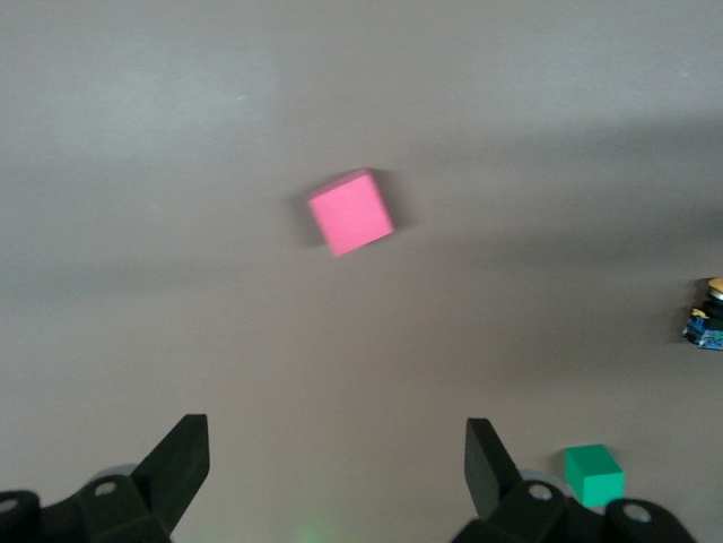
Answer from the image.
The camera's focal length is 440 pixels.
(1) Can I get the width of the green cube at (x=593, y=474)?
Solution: 2.7 inches
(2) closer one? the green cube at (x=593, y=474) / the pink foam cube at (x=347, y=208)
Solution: the pink foam cube
